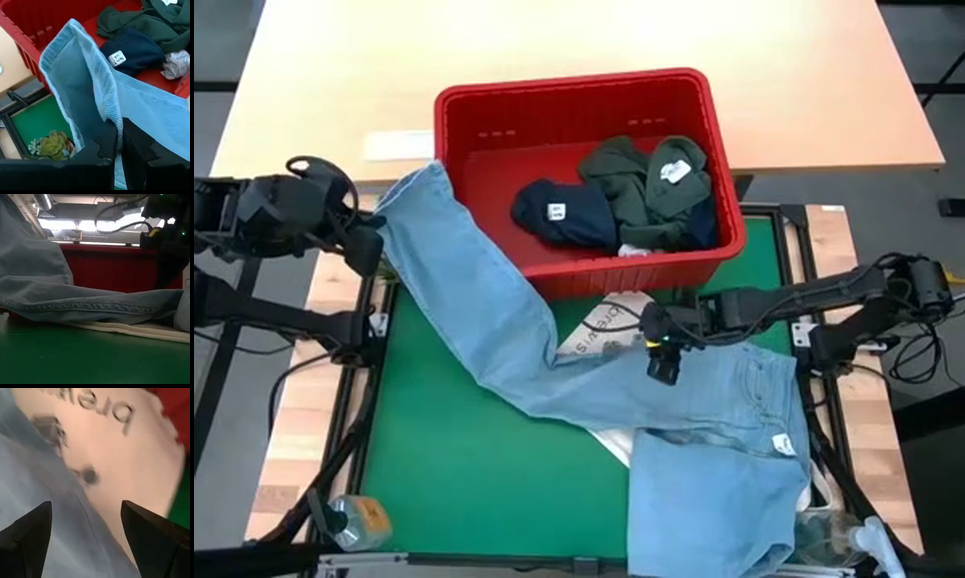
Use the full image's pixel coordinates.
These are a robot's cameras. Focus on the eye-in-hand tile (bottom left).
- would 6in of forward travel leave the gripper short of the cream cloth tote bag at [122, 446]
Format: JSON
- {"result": false}
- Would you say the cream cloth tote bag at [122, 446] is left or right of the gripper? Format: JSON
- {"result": "right"}
